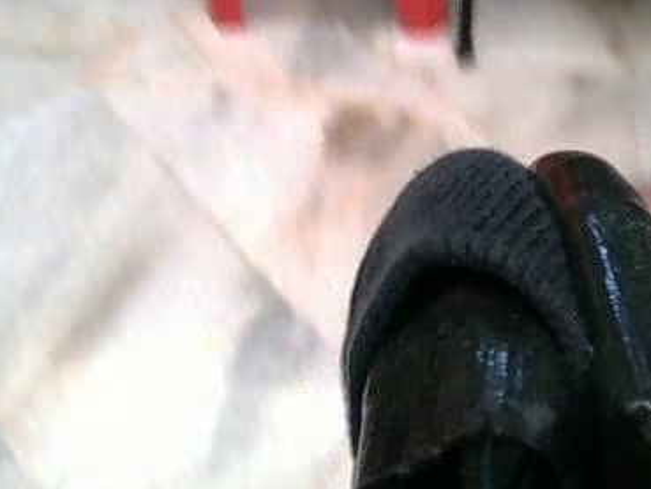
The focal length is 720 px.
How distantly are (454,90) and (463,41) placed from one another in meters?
0.06

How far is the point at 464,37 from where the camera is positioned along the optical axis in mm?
890

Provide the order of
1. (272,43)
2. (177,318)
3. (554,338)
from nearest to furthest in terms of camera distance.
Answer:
1. (554,338)
2. (177,318)
3. (272,43)

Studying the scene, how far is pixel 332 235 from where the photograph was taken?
856 mm

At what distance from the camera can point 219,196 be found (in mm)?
904

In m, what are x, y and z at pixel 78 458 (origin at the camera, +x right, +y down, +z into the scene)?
(-0.258, 0.224, 0.799)

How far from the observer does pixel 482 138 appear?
0.87 meters

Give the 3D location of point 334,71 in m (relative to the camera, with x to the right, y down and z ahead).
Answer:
(0.012, -0.232, 0.952)

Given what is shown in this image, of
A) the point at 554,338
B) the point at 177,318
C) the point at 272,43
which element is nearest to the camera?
the point at 554,338

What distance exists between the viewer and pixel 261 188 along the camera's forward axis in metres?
0.90

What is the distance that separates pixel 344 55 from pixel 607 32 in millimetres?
354

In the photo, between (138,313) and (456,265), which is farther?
(138,313)

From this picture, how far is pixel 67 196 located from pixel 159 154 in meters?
0.12

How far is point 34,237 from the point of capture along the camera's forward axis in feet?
3.04

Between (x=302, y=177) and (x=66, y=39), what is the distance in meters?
0.43

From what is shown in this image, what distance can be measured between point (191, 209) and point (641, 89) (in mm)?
585

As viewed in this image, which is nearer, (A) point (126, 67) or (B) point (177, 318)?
(B) point (177, 318)

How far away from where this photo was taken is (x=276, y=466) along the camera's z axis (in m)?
0.76

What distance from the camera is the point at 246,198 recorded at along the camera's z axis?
35.29 inches

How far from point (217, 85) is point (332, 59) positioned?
0.521 feet

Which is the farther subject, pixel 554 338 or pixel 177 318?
pixel 177 318

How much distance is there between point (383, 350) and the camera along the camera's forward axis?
6.3cm

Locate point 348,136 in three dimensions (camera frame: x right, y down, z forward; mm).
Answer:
(30, -137, 908)
